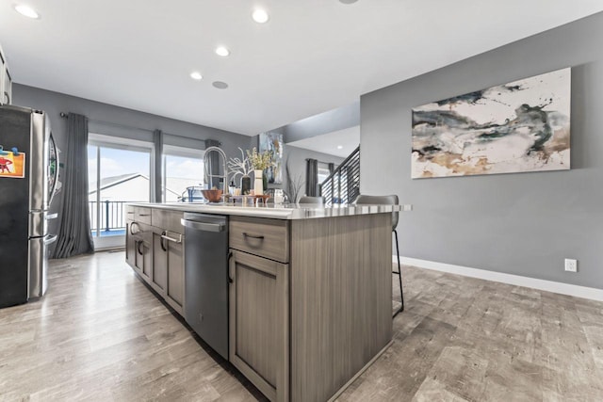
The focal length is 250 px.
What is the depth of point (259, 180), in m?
1.961
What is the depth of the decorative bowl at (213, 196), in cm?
214.8
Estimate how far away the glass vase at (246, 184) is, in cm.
215.4
